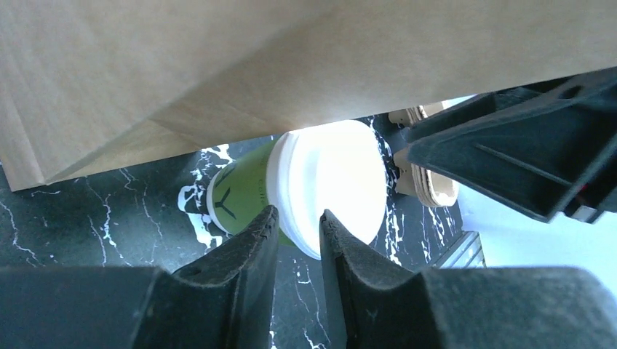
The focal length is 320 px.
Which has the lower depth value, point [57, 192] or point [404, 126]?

point [57, 192]

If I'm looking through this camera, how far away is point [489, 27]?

roughly 8 cm

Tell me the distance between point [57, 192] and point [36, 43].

roughly 10 cm

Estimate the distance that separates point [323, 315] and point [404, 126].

roughly 32 cm

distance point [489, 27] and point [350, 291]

roughly 7 cm

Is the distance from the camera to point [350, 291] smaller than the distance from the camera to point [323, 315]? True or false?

true

